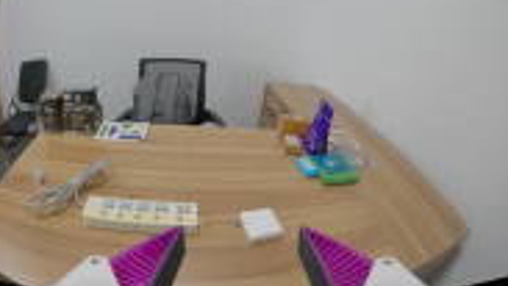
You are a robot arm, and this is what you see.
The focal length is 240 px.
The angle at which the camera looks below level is 29 deg.
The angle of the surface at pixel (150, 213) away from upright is 89 deg.
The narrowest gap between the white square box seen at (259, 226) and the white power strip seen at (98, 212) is 10cm.
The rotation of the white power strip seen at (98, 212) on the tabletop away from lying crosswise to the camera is 13 deg.
